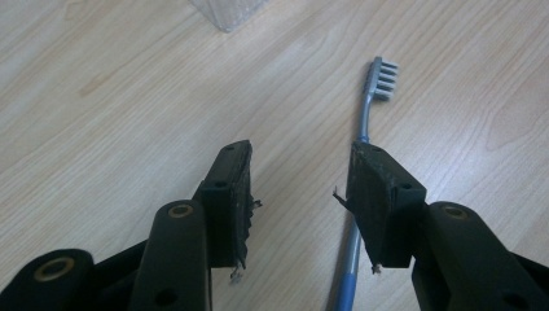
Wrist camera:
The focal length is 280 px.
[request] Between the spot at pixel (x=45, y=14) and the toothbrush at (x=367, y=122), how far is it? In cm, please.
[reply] ~24.4cm.
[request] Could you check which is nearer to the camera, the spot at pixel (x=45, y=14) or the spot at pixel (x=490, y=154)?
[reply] The spot at pixel (x=490, y=154).
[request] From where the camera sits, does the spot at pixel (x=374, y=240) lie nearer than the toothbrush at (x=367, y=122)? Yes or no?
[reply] Yes.
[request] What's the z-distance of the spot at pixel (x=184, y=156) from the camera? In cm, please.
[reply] ~18.1cm.
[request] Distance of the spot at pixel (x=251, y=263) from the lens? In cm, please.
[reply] ~16.7cm.
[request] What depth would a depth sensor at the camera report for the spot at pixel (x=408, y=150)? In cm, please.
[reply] ~17.8cm.
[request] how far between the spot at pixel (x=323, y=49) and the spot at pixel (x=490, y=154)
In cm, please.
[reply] ~12.7cm.
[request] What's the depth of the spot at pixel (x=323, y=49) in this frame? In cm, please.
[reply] ~19.4cm.
